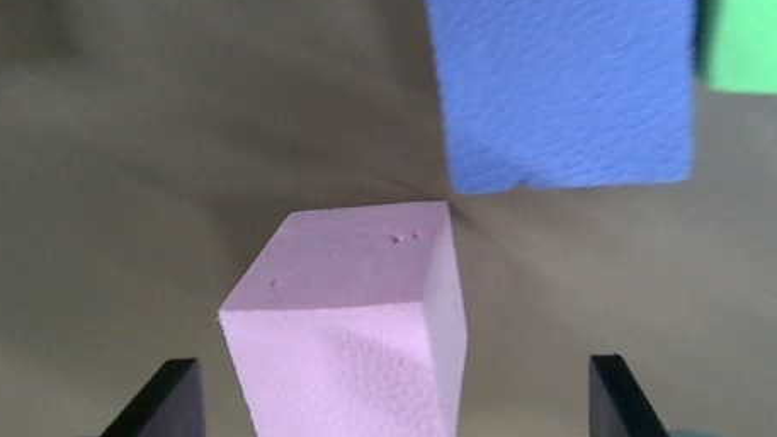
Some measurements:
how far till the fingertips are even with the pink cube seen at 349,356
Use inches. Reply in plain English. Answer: To be level with the pink cube seen at 349,356, the gripper must still advance 0.7 inches.
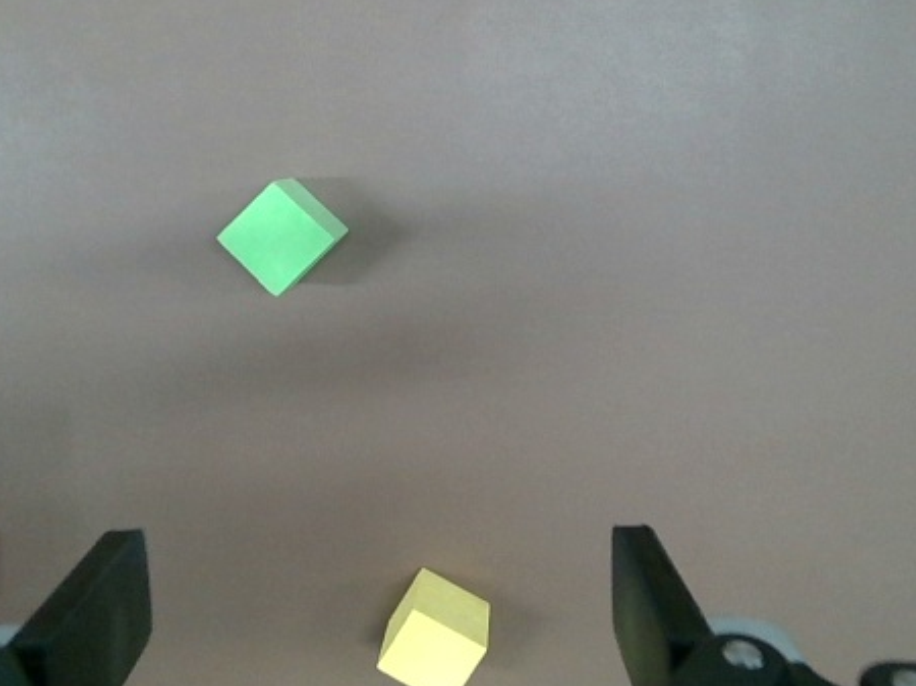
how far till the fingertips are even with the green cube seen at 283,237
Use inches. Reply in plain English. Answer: To be level with the green cube seen at 283,237, the gripper must still advance 15.1 inches.
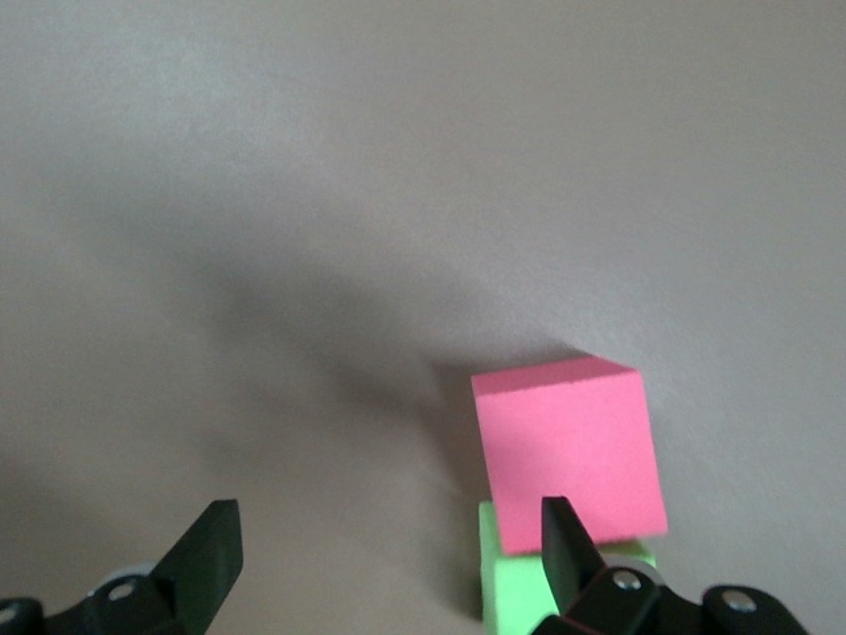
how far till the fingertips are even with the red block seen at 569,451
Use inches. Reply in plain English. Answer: To be level with the red block seen at 569,451, the gripper must still advance 1.0 inches.
